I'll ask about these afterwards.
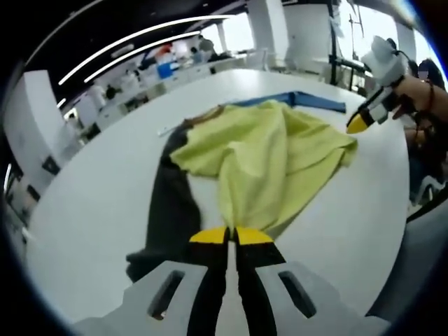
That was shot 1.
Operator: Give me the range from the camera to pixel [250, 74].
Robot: About 77.9 centimeters.
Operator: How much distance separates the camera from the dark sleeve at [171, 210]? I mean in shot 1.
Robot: About 19.4 centimeters.
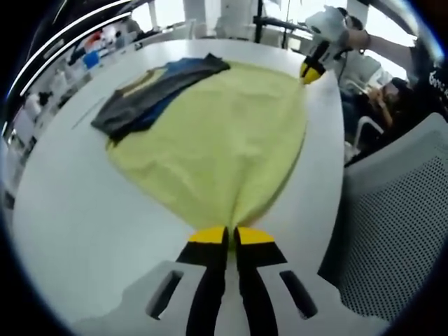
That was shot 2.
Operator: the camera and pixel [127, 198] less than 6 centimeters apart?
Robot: Nope.
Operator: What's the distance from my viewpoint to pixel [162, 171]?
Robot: About 15.2 centimeters.
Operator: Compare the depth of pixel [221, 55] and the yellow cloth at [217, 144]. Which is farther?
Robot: Pixel [221, 55].
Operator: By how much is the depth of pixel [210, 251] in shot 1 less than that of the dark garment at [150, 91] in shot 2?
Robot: 16.9 centimeters.
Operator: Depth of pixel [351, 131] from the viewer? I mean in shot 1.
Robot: About 20.9 centimeters.
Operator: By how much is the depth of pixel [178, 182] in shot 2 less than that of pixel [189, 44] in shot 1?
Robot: 393.9 centimeters.
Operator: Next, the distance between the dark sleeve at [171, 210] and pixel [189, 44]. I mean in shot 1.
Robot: About 619.0 centimeters.
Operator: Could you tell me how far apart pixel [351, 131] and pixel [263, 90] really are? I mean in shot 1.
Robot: About 39.3 centimeters.
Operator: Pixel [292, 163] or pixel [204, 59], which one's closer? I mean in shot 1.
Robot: Pixel [292, 163].
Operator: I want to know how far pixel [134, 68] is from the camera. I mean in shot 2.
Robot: About 38.2 centimeters.
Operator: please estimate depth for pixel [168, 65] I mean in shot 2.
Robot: About 33.2 centimeters.
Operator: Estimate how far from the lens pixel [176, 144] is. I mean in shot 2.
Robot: About 17.4 centimeters.
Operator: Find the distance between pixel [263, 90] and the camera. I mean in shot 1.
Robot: About 51.4 centimeters.
